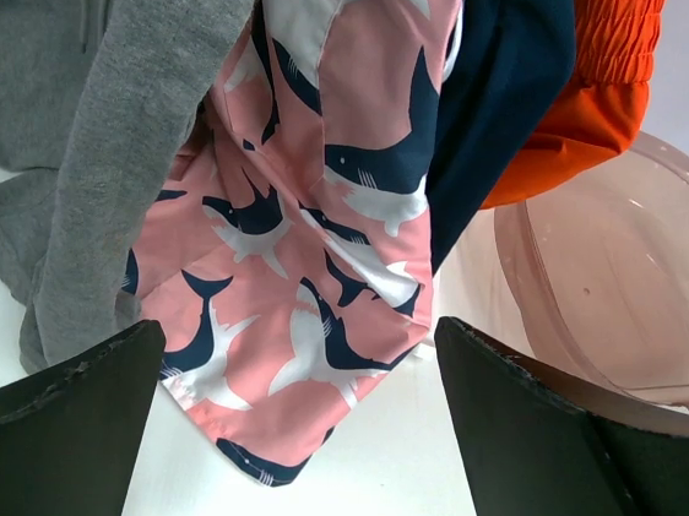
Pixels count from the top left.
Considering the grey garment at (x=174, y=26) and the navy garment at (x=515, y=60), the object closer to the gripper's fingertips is the grey garment.
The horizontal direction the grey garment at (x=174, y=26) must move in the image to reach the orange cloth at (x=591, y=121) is right.
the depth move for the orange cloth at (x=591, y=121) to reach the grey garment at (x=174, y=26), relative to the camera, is closer
